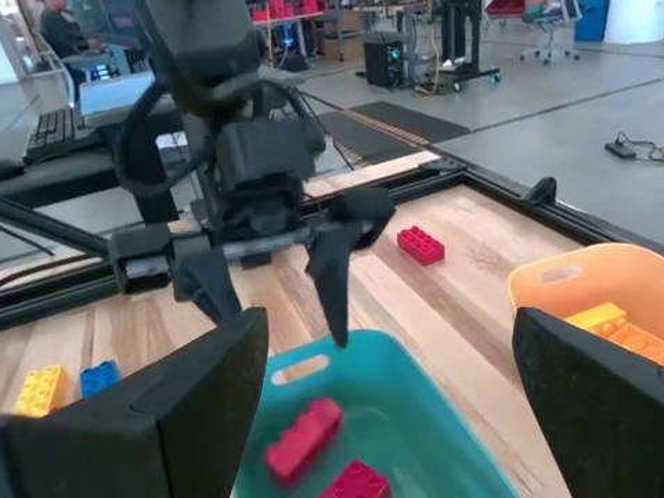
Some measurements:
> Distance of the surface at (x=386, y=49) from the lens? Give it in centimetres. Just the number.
466.2
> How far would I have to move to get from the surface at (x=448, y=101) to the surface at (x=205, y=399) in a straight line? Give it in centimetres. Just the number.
447.3
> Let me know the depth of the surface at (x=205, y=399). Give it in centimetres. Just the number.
7.2
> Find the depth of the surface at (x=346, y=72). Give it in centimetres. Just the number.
555.7
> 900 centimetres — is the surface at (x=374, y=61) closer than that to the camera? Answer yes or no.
Yes
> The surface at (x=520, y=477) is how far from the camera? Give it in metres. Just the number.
0.315
